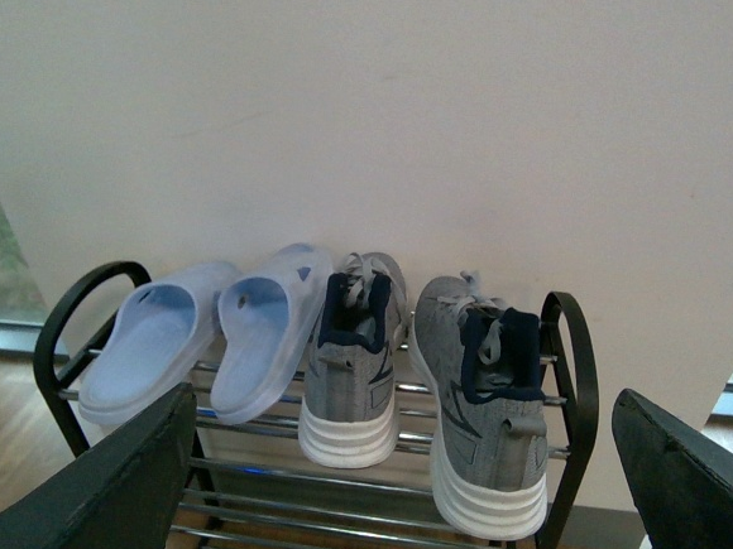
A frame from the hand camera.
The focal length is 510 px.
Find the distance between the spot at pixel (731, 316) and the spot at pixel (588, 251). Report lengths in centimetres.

18.7

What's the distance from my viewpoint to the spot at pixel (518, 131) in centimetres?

50.5

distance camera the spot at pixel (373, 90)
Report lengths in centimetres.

50.2

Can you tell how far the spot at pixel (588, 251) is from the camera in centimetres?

55.4

